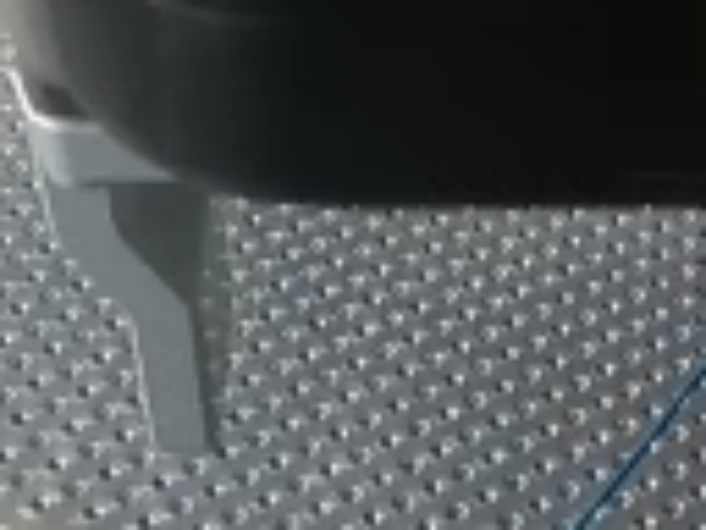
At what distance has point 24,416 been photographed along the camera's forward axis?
0.641 meters

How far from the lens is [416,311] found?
70.3 cm

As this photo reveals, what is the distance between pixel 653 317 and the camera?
710 millimetres

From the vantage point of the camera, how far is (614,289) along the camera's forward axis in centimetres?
72.1

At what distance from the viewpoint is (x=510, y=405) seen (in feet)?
2.174

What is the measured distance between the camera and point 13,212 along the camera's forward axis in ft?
2.412

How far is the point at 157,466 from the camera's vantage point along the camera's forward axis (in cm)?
62.5

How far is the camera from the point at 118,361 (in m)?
0.667
